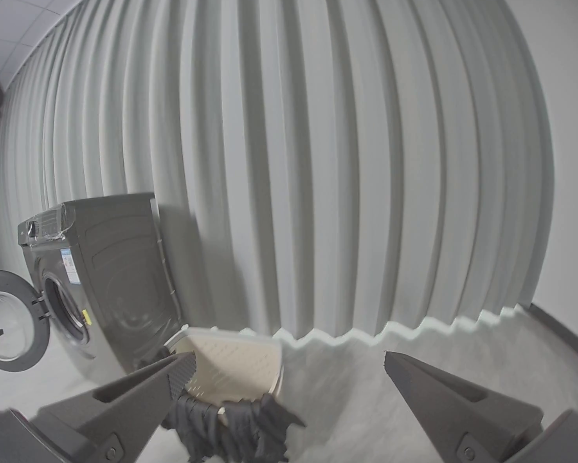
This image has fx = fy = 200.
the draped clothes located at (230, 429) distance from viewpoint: 321 mm
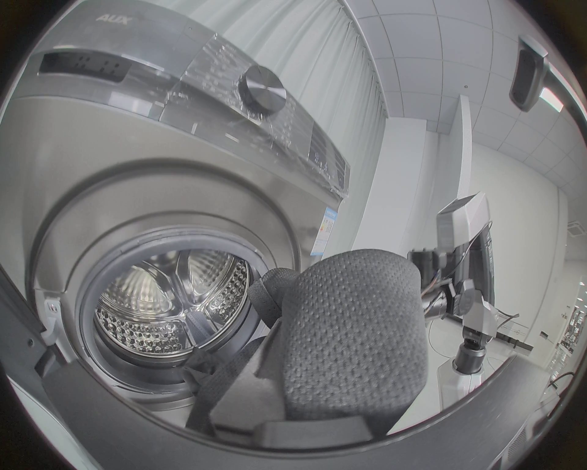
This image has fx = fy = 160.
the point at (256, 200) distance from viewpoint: 210 mm
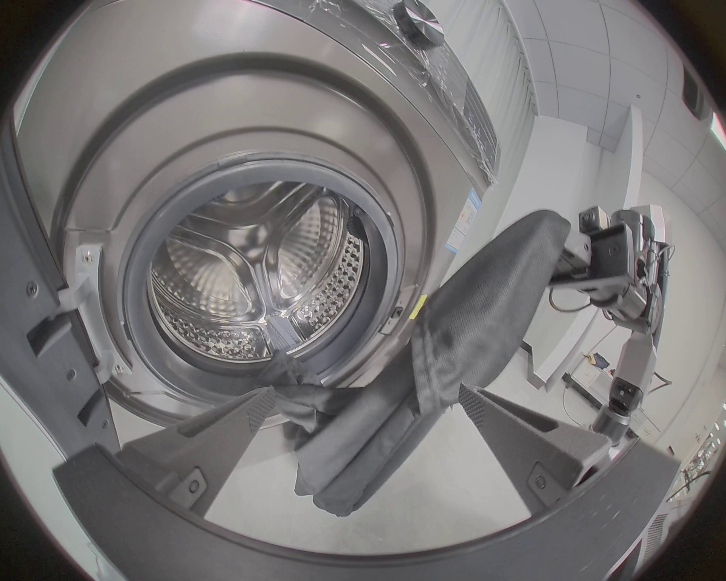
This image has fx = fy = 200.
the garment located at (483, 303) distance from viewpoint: 127 mm
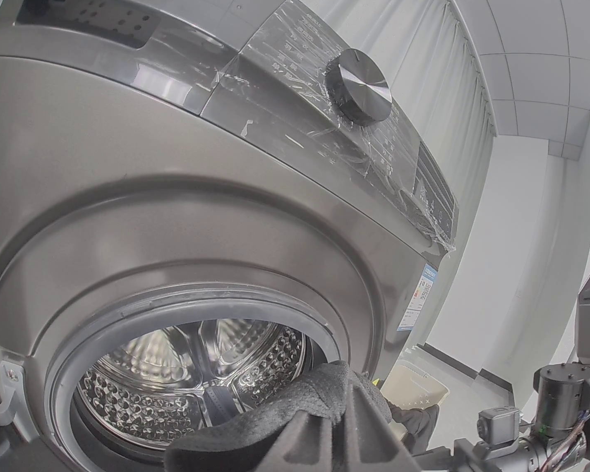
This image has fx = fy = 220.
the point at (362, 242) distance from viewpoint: 194 mm
